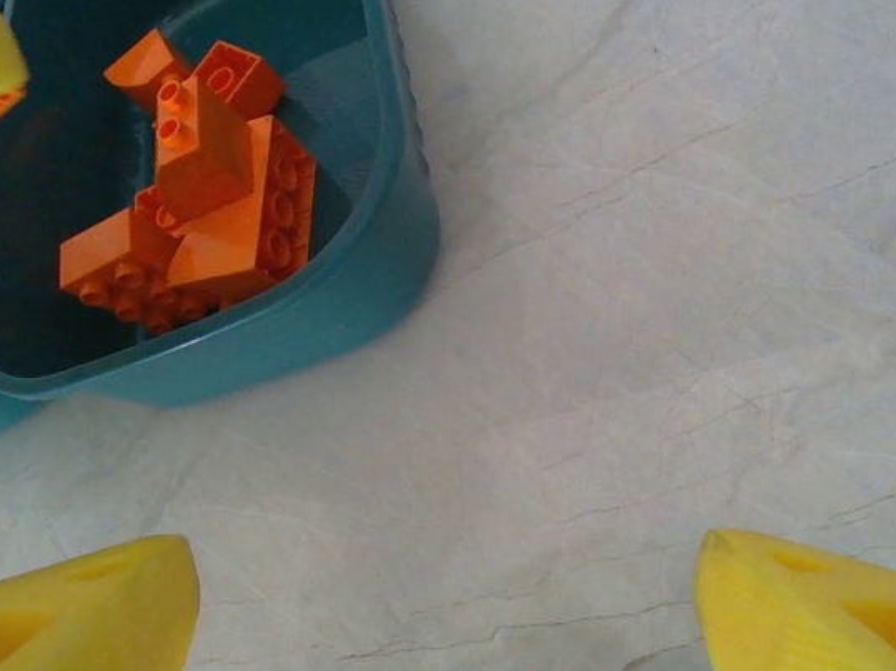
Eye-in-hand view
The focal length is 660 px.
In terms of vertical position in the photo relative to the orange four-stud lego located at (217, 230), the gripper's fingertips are further down.
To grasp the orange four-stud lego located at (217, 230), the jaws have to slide left.
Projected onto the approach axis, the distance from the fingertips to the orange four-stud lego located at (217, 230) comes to 0.151 m.
